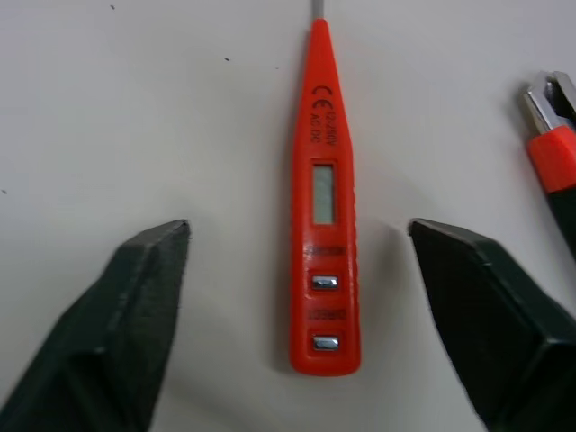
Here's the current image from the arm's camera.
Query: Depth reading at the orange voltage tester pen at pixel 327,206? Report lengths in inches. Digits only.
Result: 3.7
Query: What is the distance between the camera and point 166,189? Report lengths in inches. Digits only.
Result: 3.9
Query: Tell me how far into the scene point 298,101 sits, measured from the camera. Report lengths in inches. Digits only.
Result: 4.2
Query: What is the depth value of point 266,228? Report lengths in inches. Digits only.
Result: 3.9
